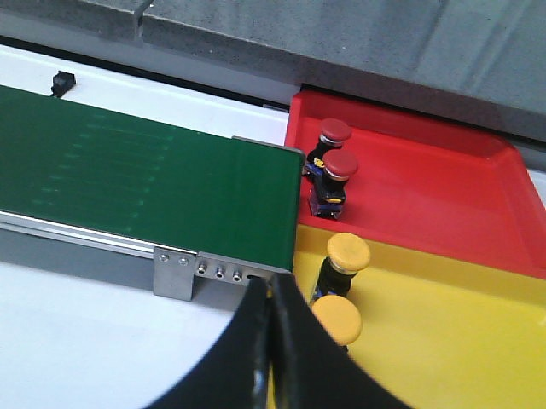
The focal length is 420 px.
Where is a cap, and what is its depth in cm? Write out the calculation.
Pixel: (334, 311)
Edges: (323, 297), (356, 338)
Size in the image = √((356 - 323)² + (338 - 297)²) = 53 px
Actual size ≈ 3.7 cm
Distance = focal length × actual size / size in the image = 420 × 3.7 / 53 = 29.3 cm
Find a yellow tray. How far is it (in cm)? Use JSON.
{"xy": [454, 336], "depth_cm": 39.9}
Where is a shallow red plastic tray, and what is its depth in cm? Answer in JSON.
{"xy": [442, 187], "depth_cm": 55.4}
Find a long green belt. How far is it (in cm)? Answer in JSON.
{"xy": [94, 169], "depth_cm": 36.9}
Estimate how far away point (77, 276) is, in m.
0.374
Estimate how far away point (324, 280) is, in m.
0.373
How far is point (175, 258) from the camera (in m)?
0.334
